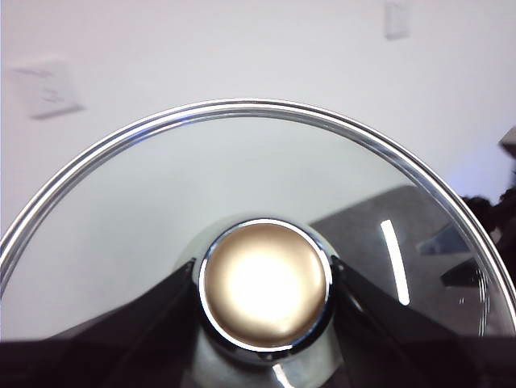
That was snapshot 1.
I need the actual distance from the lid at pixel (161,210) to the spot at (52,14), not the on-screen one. 0.556 m
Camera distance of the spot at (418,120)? 0.961 m
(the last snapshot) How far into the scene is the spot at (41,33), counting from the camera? 0.586 m
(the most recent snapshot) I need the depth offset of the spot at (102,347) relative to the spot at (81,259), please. -0.128 m
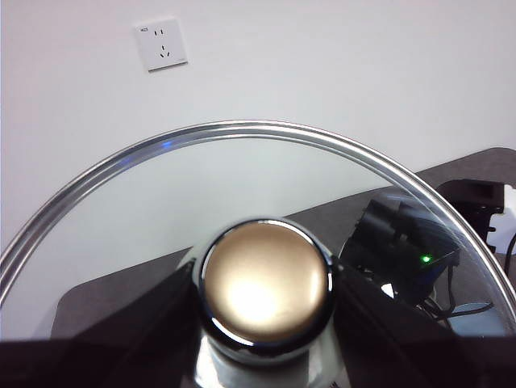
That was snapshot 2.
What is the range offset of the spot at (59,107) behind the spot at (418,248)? 0.344 m
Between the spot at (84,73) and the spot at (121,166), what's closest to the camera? The spot at (121,166)
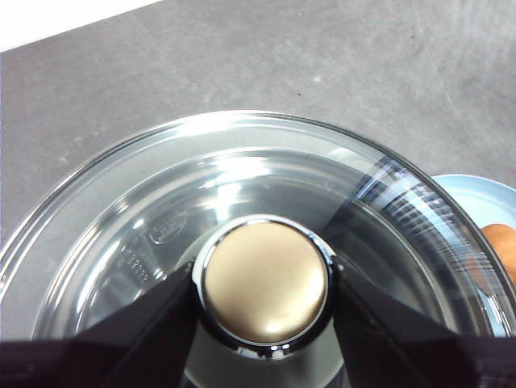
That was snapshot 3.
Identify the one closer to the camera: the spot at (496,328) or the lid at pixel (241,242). The lid at pixel (241,242)
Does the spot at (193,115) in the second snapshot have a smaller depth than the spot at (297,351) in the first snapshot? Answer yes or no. No
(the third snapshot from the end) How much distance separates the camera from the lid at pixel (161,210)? 0.199 m
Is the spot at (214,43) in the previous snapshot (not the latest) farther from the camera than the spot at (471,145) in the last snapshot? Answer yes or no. Yes
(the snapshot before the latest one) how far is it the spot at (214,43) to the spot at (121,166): 0.694 m
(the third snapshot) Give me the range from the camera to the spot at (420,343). 0.069 m
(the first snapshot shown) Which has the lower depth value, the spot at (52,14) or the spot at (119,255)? The spot at (119,255)
